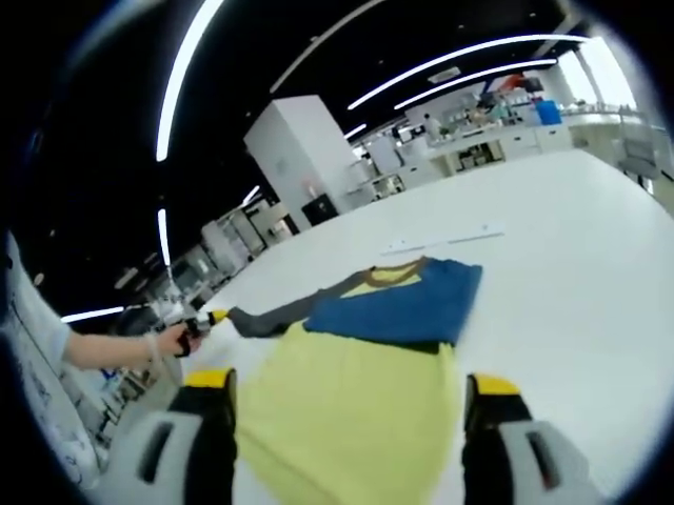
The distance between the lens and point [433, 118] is 510.2 cm.
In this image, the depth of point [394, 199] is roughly 102.4 cm.
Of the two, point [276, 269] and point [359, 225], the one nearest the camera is point [359, 225].
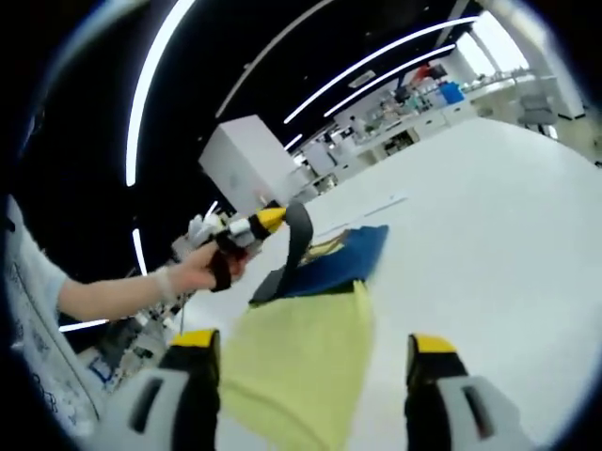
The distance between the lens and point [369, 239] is 36.9 cm.
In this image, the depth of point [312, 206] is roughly 107.8 cm.
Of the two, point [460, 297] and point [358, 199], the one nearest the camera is point [460, 297].
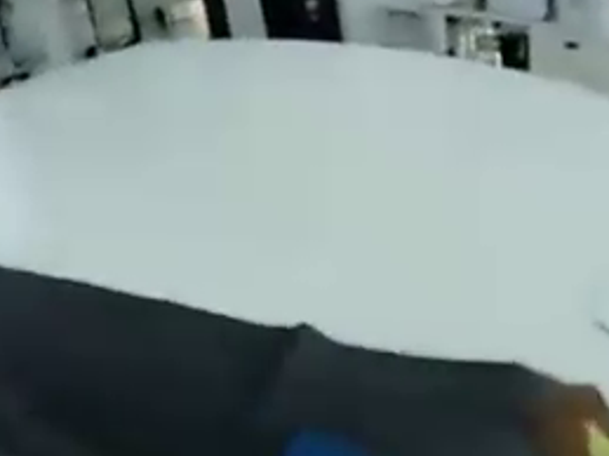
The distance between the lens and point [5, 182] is 49.5 cm.
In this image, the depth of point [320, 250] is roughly 31.5 cm.
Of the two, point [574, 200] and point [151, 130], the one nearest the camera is point [574, 200].
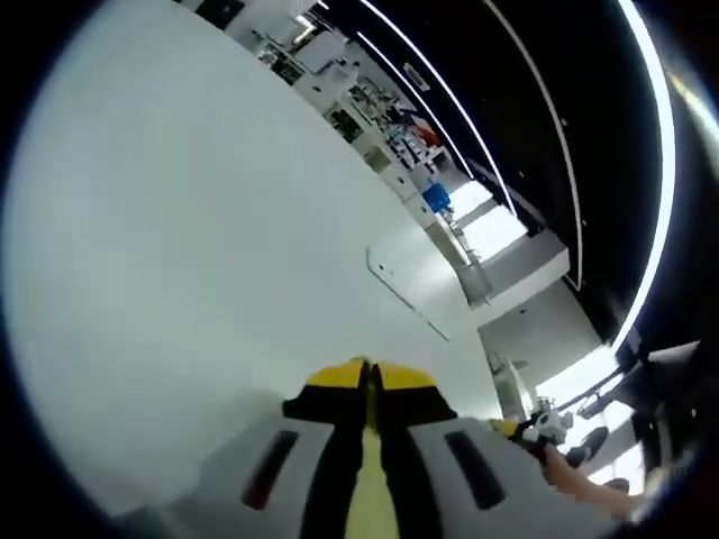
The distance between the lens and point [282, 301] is 18.4 cm.
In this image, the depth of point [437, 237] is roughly 279.6 cm.
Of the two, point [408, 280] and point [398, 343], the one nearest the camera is point [398, 343].
